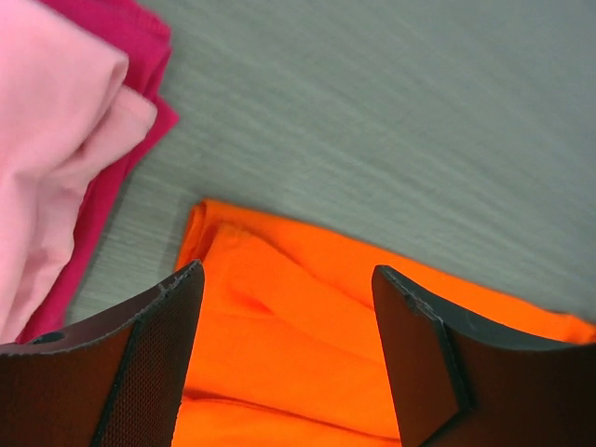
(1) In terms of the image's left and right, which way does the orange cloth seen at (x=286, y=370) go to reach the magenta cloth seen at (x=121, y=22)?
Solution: Left
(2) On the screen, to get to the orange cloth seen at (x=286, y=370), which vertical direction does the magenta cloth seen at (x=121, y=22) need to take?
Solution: Down
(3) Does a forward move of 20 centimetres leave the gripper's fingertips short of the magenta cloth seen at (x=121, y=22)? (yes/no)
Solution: No
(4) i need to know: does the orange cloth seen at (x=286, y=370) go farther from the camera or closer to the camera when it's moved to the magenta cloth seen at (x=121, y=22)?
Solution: Closer
